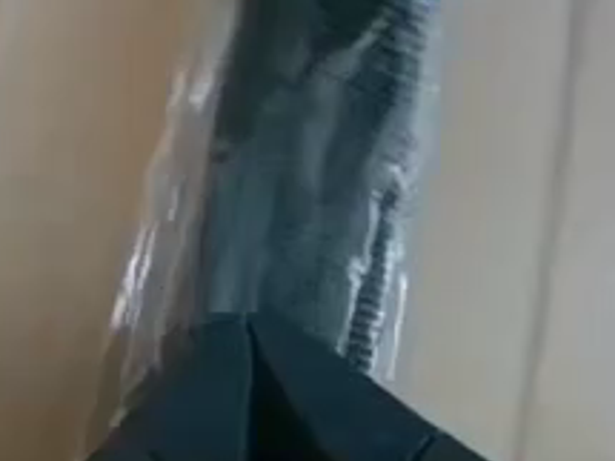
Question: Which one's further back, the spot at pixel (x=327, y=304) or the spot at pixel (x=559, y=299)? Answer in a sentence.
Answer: Of the two, the spot at pixel (x=327, y=304) and the spot at pixel (x=559, y=299), the farther is the spot at pixel (x=559, y=299).

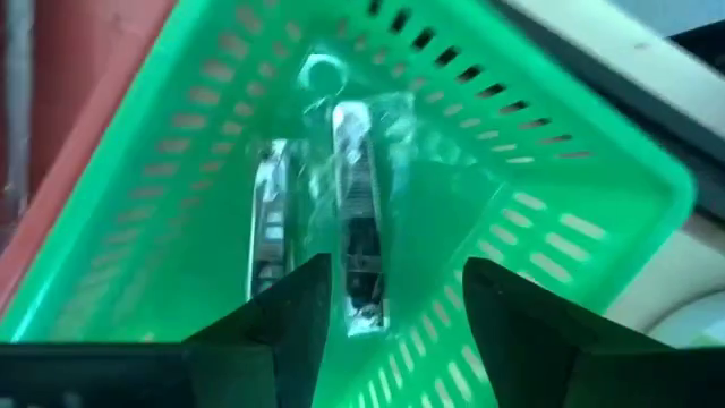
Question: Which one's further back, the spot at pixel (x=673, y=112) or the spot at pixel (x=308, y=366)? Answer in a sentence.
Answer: Of the two, the spot at pixel (x=673, y=112) and the spot at pixel (x=308, y=366), the farther is the spot at pixel (x=673, y=112).

